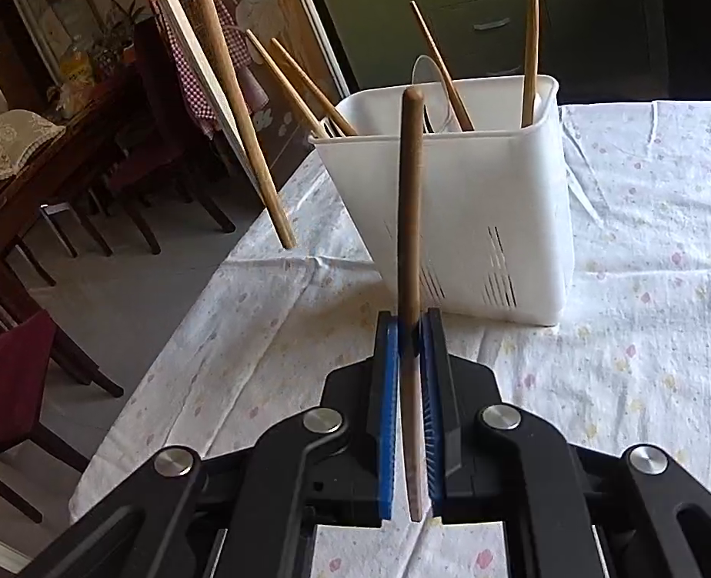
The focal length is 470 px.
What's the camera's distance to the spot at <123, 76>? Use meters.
Roughly 1.885 meters from the viewpoint.
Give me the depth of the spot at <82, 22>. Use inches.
Looks like 103.4 inches.
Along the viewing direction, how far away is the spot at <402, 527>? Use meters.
Somewhere near 0.255 meters.
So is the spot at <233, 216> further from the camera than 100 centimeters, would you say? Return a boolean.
True
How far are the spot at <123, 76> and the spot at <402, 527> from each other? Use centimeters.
roughly 227.2 centimeters
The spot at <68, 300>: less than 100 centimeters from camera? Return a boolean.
False
